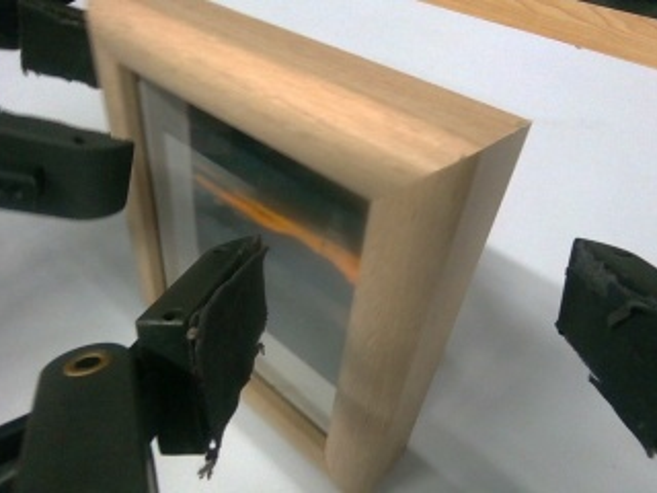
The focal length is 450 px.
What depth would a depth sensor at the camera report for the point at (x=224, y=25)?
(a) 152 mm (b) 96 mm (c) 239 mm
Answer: (b)
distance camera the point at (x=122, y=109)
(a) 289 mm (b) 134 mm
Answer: (b)
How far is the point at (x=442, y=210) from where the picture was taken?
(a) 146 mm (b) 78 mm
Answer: (b)
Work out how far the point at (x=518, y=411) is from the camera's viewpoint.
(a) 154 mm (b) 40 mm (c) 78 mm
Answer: (a)
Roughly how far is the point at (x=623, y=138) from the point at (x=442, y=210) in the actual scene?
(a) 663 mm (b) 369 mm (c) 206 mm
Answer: (c)
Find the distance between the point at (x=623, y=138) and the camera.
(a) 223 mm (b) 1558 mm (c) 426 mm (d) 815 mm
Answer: (a)
